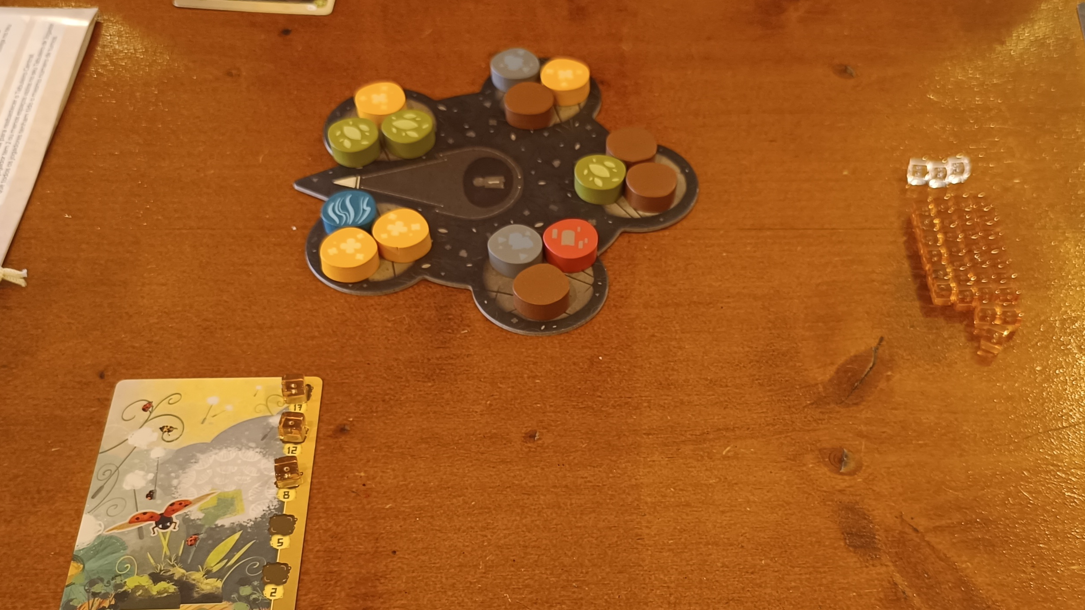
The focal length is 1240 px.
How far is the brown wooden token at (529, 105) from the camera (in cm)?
51.2
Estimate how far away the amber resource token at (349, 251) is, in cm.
46.1
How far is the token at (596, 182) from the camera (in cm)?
48.8
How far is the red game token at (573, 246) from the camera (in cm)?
46.7
